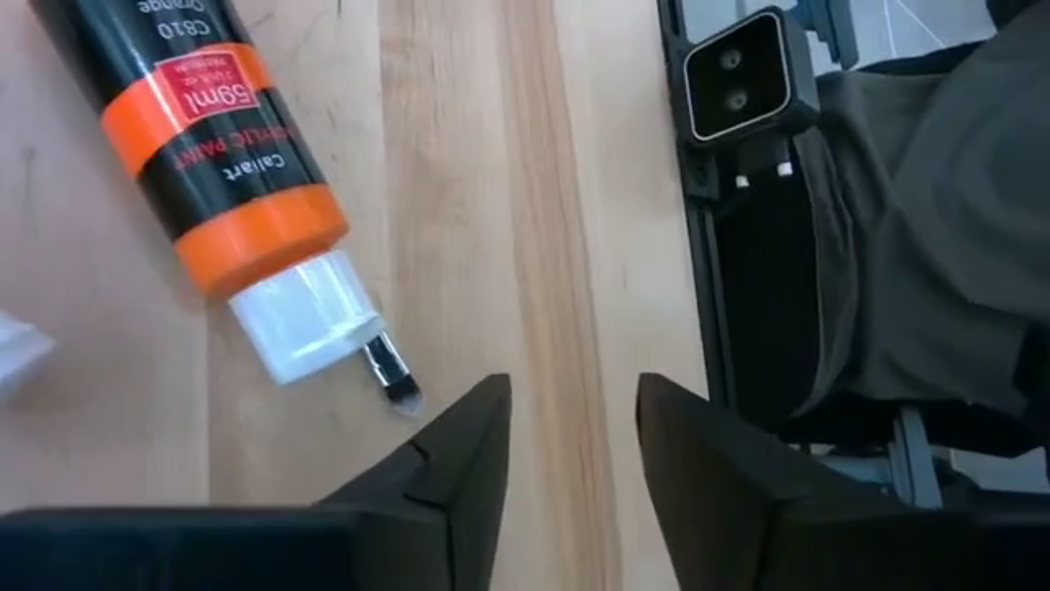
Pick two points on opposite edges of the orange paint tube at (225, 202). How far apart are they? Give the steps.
True size ~ 3.0 cm
Edges: (171, 234), (310, 154)
Size in pixels = sqrt((310 - 171)**2 + (234 - 154)**2) = 160 px
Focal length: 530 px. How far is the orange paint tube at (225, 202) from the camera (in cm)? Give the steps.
Distance = focal length * true size / size in pixels = 530 * 3.0 / 160 = 9.9 cm
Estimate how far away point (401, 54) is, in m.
0.163
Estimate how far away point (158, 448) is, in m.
0.113
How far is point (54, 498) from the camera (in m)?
0.102
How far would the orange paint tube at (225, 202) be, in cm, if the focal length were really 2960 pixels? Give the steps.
Distance = focal length * true size / size in pixels = 2960 * 3.0 / 160 = 55.5 cm
